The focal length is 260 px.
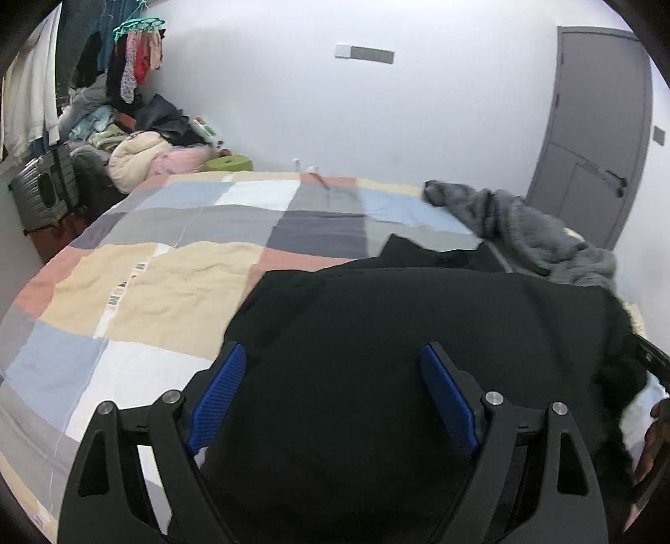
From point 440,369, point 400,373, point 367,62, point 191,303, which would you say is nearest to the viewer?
point 440,369

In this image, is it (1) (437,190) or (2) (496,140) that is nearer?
(1) (437,190)

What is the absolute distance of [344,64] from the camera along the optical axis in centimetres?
110.2

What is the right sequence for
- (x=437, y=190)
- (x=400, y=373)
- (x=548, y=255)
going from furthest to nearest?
(x=437, y=190) > (x=548, y=255) > (x=400, y=373)

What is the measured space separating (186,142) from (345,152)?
984mm

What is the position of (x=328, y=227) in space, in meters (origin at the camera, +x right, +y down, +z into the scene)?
(-0.008, -0.095, 0.494)

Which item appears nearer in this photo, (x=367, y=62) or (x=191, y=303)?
(x=191, y=303)

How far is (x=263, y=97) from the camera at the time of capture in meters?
1.232

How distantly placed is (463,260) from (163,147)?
4.985 ft

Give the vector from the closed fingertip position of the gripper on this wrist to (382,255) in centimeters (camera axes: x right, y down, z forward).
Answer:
(7.3, -6.4, 23.2)

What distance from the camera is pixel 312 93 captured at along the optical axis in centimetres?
122.6

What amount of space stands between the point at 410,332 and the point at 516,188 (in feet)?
6.537

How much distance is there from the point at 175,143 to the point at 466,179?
1.856 meters

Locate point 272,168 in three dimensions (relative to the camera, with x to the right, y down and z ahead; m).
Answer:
(-0.381, -0.689, 1.532)

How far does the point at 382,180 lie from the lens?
1563mm

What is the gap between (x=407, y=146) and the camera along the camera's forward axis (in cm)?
140.6

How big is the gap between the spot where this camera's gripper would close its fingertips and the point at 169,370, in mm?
231

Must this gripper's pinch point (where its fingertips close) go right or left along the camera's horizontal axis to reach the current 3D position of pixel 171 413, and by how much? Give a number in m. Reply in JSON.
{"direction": "left", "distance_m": 0.050}

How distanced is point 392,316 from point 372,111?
1.521 meters

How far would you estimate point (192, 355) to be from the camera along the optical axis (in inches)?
10.38

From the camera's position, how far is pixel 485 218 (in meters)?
0.518

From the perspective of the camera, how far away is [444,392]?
0.286ft

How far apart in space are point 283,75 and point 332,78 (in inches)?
11.18

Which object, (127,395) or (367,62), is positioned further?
(367,62)

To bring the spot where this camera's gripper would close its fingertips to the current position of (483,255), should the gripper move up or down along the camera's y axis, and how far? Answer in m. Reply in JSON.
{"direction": "up", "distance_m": 0.068}

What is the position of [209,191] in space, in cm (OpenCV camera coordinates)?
(-31.4, -21.6, 58.2)

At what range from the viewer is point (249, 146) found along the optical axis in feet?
4.700
